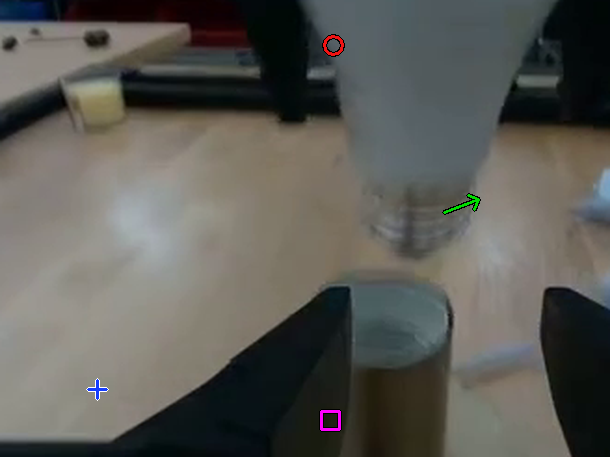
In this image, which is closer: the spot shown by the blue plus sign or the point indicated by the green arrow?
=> The spot shown by the blue plus sign.
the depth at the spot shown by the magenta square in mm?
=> ~86mm.
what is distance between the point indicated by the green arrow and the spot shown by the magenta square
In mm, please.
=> ~343mm.
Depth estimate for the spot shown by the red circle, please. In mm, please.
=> ~104mm.
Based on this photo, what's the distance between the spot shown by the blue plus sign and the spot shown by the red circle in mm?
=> ~208mm.
